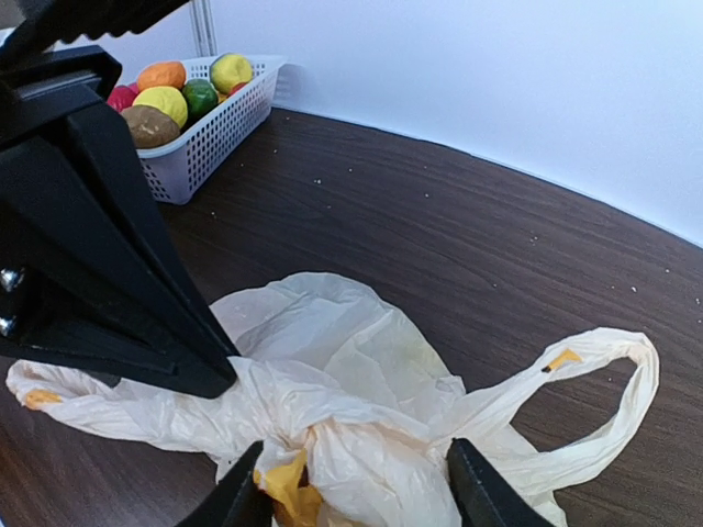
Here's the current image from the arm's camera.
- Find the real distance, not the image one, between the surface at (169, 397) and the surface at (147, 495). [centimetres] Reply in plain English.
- Measured point to point, the surface at (169, 397) and the surface at (147, 495) are 19.9 centimetres apart.
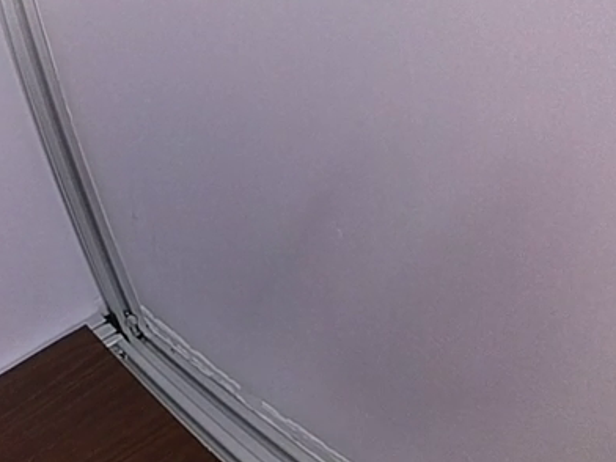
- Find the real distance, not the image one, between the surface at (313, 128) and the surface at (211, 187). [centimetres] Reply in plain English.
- Measured point to point, the surface at (313, 128) and the surface at (211, 187) are 11.0 centimetres apart.
